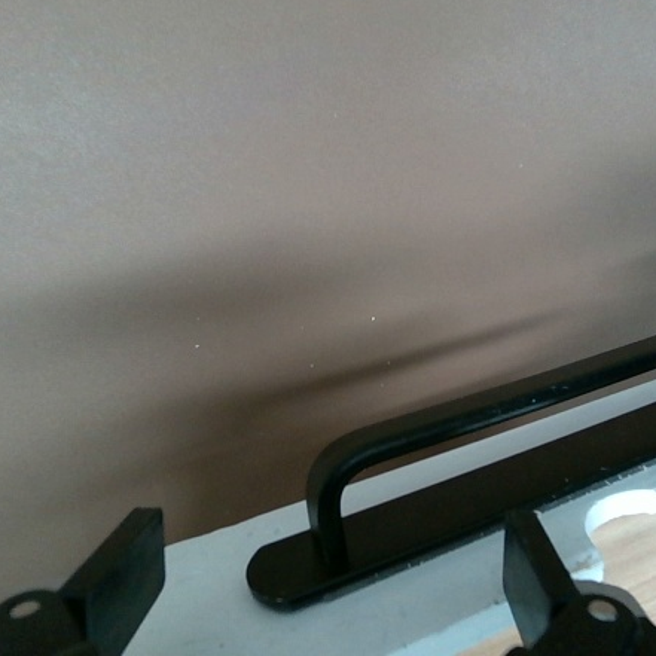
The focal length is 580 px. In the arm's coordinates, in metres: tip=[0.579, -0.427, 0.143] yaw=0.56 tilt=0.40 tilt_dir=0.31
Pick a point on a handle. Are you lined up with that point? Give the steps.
Handle: at (384, 441)
Where the gripper would land: (316, 495)
Gap right in the image ≈ 0.023 m
Gap up in the image ≈ 0.014 m
Image right, in the arm's axes = (cos(yaw), sin(yaw)) = (cos(0.56), sin(0.56)) = (0.847, 0.531)
Image up, in the arm's axes = (-sin(yaw), cos(yaw)) = (-0.531, 0.847)
Move = gap right × image right + gap up × image up = 0.023 × (0.847, 0.531) + 0.014 × (-0.531, 0.847) = (0.012, 0.024) m
New position = tip + move = (0.579, -0.427) + (0.012, 0.024) = (0.591, -0.403) m
Length of the move = √(0.012² + 0.024²) = 0.027 m
Lined up (within 0.02 m)? 0.027 ≥ 0.02, so no
